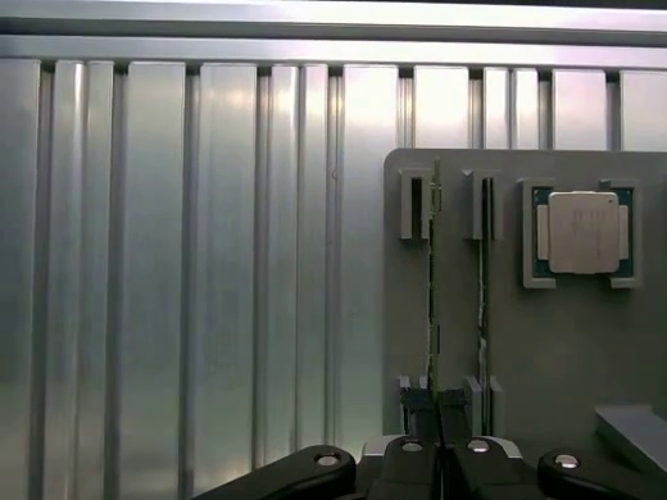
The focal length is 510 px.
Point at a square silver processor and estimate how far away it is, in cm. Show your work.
Position in the image: (585, 222)
Endpoints: (583, 191), (585, 273)
Apparent size = √((585 − 583)² + (273 − 191)²) = 82 px
Actual size ≈ 4.3 cm
Distance = focal length × actual size ÷ apparent size = 510 × 4.3 ÷ 82 = 26.7 cm
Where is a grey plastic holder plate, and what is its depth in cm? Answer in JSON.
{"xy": [580, 345], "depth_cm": 27.5}
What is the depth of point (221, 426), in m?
0.274
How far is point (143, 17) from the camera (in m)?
0.279
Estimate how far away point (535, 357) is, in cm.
27.4
